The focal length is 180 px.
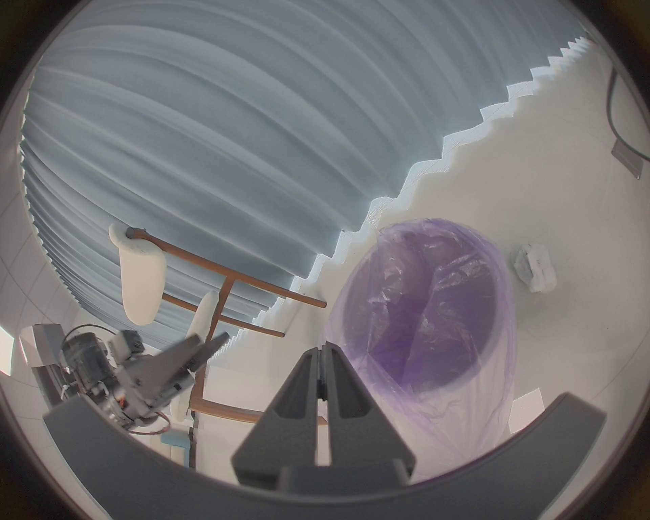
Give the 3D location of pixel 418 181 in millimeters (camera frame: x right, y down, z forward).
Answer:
(329, -275, 543)

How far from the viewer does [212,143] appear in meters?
0.486

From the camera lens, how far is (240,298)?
104.4 centimetres

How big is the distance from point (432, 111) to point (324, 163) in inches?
15.88

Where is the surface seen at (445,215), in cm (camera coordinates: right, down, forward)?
(33.1, -12.2, 41.9)

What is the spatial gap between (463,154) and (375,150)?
301mm

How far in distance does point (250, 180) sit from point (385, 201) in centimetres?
51.3

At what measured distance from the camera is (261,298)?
1052mm

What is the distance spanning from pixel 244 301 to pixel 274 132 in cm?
95.7

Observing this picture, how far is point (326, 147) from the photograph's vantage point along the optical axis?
0.522m

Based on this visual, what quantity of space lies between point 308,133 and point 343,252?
456 mm

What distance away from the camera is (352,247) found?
682mm

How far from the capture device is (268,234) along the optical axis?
75.7cm

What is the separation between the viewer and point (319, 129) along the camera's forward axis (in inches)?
18.17

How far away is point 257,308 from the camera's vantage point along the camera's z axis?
1.111 meters

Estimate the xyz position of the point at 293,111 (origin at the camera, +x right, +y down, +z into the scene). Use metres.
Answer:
(-0.091, -0.436, 0.420)

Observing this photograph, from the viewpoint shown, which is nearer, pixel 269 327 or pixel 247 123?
pixel 247 123

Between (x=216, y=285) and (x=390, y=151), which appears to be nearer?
(x=390, y=151)

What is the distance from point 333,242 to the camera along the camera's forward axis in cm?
77.5

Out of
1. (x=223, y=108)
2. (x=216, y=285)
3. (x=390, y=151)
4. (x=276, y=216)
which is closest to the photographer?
(x=223, y=108)

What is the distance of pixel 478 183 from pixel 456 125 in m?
0.257

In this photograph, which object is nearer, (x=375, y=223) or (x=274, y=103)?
(x=274, y=103)

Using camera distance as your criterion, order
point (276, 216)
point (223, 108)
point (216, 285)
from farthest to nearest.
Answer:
point (216, 285), point (276, 216), point (223, 108)
